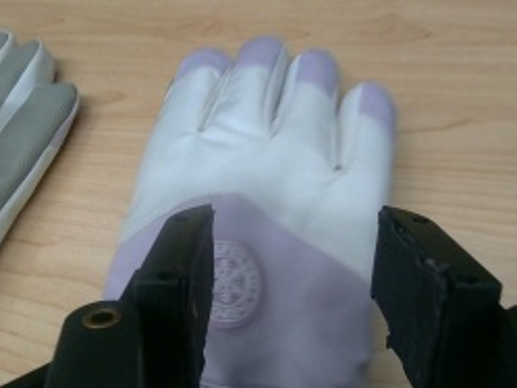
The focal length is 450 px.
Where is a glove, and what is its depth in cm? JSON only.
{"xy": [275, 154], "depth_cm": 17.2}
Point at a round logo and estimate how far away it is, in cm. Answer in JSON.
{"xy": [237, 272], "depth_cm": 14.9}
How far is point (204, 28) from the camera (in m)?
0.276
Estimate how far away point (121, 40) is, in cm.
27.9
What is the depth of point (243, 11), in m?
0.279
